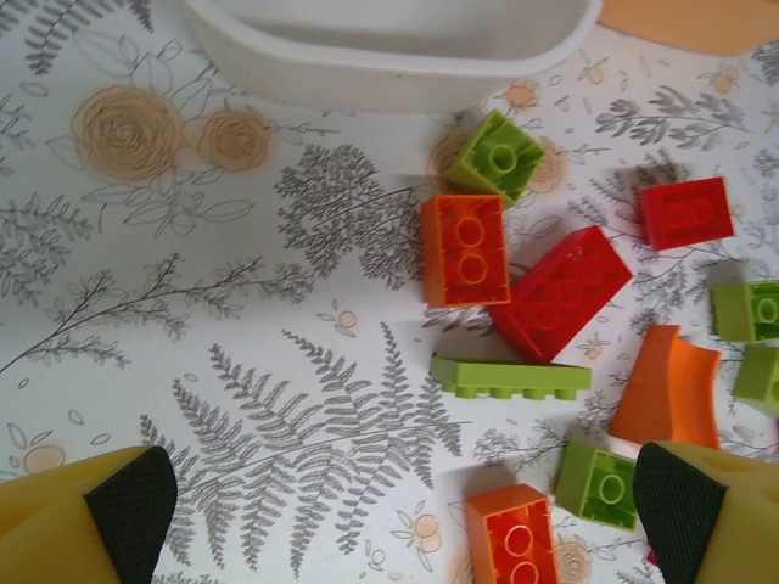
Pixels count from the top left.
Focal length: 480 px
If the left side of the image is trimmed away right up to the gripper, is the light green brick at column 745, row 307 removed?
no
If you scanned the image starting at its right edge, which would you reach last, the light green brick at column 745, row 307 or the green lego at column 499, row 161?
the green lego
